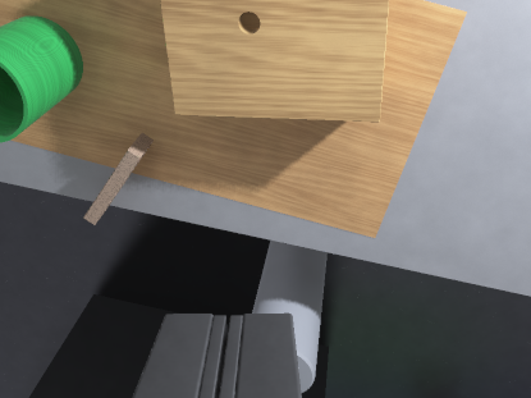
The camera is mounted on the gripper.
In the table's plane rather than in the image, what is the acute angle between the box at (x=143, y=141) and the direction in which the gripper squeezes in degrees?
53
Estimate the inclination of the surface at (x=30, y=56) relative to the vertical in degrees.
0
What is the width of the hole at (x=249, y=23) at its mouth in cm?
1.6
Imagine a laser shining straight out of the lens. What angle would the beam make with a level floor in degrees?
56
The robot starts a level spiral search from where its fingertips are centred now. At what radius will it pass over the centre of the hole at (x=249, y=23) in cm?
6.7
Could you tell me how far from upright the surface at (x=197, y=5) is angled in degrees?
90
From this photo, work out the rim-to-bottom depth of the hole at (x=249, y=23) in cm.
1.3
